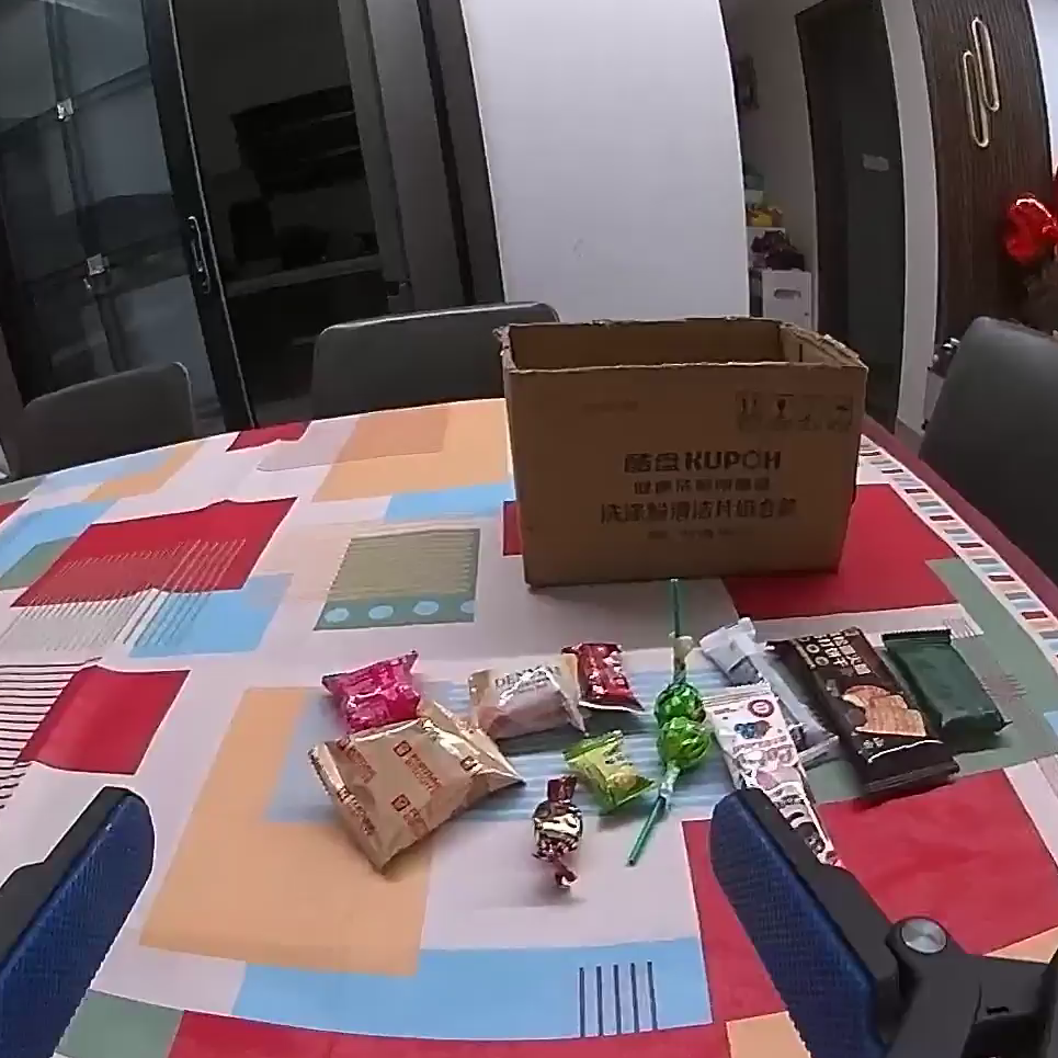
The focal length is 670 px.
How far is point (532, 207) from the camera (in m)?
1.31
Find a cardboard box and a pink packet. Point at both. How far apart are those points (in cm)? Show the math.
Cardboard box: pixel (691, 448), depth ≈ 37.8 cm
Pink packet: pixel (374, 696), depth ≈ 34.2 cm
Offset across the image ≈ 23.3 cm
Depth offset = 37.8 - 34.2 = 3.6 cm
Straight-line distance = sqrt(offset across the image^2 + depth offset^2) = sqrt(23.3^2 + 3.6^2) = 23.6 cm
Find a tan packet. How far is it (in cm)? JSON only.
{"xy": [398, 780], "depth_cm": 28.9}
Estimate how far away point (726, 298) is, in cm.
137.8
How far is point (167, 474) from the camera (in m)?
0.79
